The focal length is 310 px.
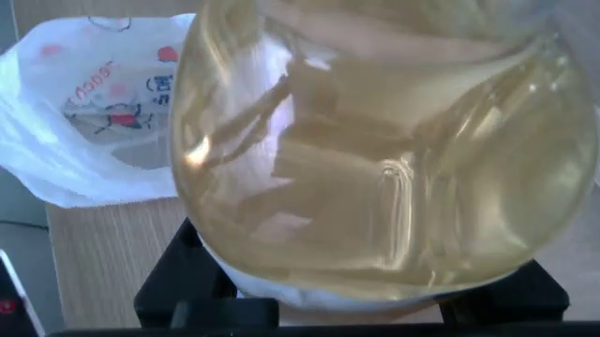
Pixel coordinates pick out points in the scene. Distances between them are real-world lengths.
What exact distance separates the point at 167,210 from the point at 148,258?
5.3 centimetres

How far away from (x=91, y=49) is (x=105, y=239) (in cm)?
20.3

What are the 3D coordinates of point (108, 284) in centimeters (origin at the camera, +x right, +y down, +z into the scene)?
(-17.7, 11.0, 28.1)

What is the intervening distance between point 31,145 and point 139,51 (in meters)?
0.17

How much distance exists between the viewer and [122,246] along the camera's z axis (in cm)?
29.9

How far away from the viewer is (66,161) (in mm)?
267

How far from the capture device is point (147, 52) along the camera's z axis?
376 mm

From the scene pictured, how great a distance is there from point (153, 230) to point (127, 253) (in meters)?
0.03

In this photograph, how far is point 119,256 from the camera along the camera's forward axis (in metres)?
0.29

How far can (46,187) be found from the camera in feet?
0.94

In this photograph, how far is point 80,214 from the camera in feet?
0.98

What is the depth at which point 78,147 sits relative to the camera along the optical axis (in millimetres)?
267

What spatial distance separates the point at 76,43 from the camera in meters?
0.31

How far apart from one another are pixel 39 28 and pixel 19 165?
0.441 ft

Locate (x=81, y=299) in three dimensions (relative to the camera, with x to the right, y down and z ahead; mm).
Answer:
(-194, 120, 270)

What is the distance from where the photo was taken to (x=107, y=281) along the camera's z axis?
28.2cm

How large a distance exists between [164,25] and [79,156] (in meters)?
0.22

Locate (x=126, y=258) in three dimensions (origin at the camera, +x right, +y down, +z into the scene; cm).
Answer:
(-16.8, 9.1, 29.5)
